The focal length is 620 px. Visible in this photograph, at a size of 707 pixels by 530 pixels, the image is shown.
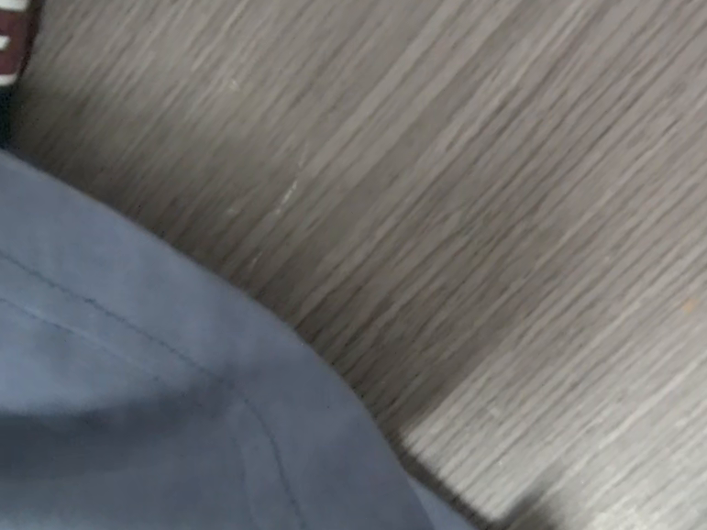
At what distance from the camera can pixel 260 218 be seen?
14.3 centimetres

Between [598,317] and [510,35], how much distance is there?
56mm

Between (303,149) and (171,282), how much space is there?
4.1 cm

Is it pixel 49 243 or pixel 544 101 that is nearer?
pixel 544 101

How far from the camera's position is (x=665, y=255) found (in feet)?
0.368

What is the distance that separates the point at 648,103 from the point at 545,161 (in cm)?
2.2

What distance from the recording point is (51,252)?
154mm

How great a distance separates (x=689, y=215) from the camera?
0.359ft

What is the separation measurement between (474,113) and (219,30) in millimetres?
58

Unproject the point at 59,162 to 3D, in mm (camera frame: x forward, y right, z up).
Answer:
(160, -66, 23)

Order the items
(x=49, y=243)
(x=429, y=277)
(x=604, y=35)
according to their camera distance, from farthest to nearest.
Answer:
(x=49, y=243), (x=429, y=277), (x=604, y=35)

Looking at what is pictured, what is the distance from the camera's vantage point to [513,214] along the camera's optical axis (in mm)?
122

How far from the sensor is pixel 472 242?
12.7cm

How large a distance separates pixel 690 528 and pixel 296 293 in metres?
0.097

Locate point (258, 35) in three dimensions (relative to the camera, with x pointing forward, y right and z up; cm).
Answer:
(13.6, -1.9, 4.6)

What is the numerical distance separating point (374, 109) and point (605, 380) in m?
0.071

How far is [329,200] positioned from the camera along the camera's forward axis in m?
0.137

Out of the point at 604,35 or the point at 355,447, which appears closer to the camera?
the point at 604,35

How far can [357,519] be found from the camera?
0.142 metres

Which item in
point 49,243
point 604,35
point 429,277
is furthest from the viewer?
point 49,243

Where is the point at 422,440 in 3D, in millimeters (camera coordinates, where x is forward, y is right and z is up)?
(139, 16, -36)

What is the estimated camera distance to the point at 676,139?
0.108m
